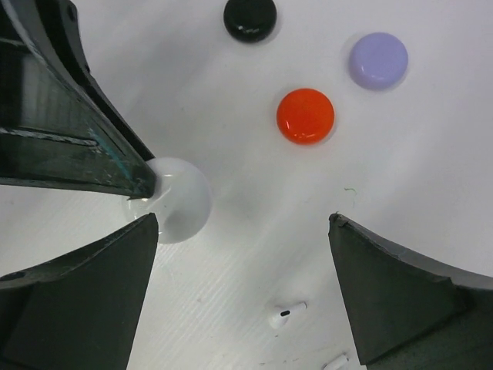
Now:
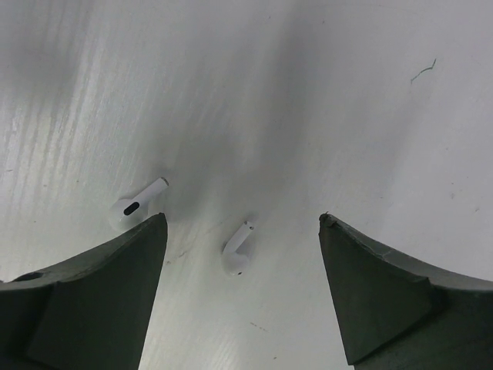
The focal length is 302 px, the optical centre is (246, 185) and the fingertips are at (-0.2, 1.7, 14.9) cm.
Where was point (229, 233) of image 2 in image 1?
[330, 359]
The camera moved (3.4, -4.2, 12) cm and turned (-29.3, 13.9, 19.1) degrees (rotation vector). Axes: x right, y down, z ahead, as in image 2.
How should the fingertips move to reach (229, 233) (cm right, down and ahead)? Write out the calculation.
Same point in image 1: (330, 359)
Lens distortion: small
With the camera's turn undone = (330, 359) rotated by (29.3, -13.9, -19.1) degrees = (269, 168)
Parallax in y = 168 - 233 = -65 px
Pixels from centre = 168 - 185 = -17 px
Depth = (focal length * move down - pixels from centre * move ahead) / parallax = (302 * (-4.2) - (-17) * 12) / (-65) = (-1268.4 - (-204)) / (-65) = -1064.4 / (-65) = 16.4 cm
Right of the camera = (x - centre x) * depth / focal length = (229 - 246) * 16.4 / 302 = -0.9 cm
Down from the camera = (y - centre y) * depth / focal length = (233 - 185) * 16.4 / 302 = 2.6 cm
From the fingertips = (right, down, depth) - fingertips = (-0.9, 2.6, 16.4) - (-0.2, 1.7, 14.9) = (-0.7, 0.9, 1.5) cm
Between the fingers? no
